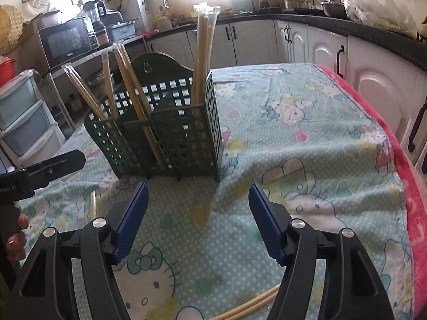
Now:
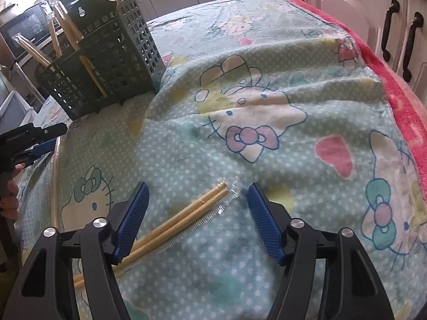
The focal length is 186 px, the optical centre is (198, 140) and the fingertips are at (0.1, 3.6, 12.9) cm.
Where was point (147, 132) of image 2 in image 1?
[214, 226]
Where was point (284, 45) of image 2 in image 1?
[336, 152]
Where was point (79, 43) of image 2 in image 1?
[150, 113]
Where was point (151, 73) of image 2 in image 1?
[217, 161]
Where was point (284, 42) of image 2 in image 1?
[335, 147]
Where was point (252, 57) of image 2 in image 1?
[309, 162]
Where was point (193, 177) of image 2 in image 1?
[258, 275]
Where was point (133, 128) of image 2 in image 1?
[196, 215]
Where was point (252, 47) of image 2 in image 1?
[309, 150]
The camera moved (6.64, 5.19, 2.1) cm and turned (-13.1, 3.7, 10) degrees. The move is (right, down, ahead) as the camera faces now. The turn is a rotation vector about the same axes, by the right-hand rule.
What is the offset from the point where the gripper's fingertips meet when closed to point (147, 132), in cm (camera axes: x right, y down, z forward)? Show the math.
Same point in image 1: (214, 226)
Lens distortion: small
With the camera's turn undone = (214, 226) rotated by (13.1, -3.7, -10) degrees = (211, 176)
Disparity in x = 211 - 147 = 64 px
Pixels from centre = 211 - 198 = 13 px
Depth = (focal length * move right - pixels from centre * move ahead) / disparity = (186 * 6.64 - 13 * 2.1) / 64 = (1235.04 - 27.3) / 64 = 1207.74 / 64 = 18.9 cm
Right of the camera: about -5.4 cm
Down from the camera: about -0.8 cm
Offset = (right, down, depth) - fingertips = (-5.4, -0.8, 18.9) - (0.1, 3.6, 12.9) = (-5.5, -4.4, 6.0) cm
Between the fingers? no
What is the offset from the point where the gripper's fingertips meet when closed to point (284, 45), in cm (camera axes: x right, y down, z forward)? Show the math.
Same point in image 1: (336, 152)
Lens distortion: too large to triangulate
Depth by eye: about 18.9 cm
Right of the camera: about 10.5 cm
Down from the camera: about -11.7 cm
Offset = (right, down, depth) - fingertips = (10.5, -11.7, 18.9) - (0.1, 3.6, 12.9) = (10.4, -15.3, 6.0) cm
Between the fingers? no
